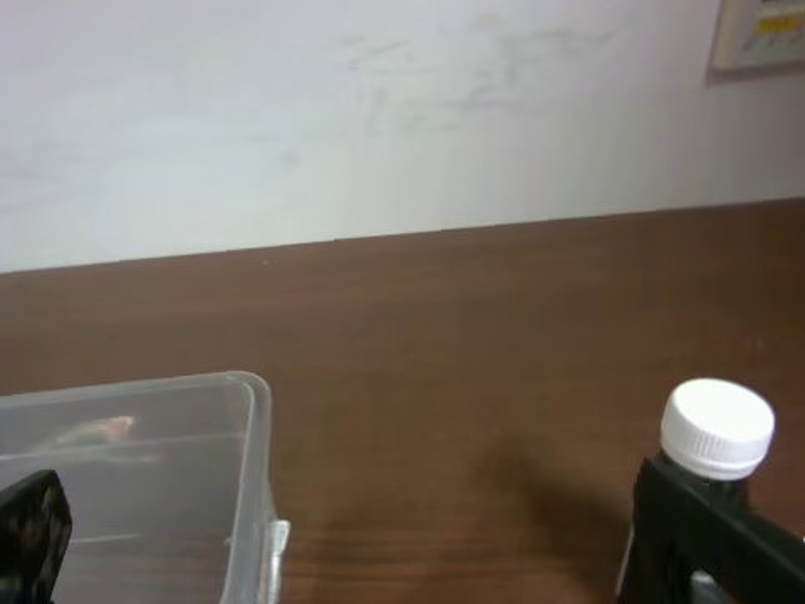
### Would swinging the camera right bring the container located at (153, 445) closer to the middle of the image?
no

### To line up the gripper with the white cap located at (720, 416), which way, right or left, should the gripper be moved in the camera's view?
right

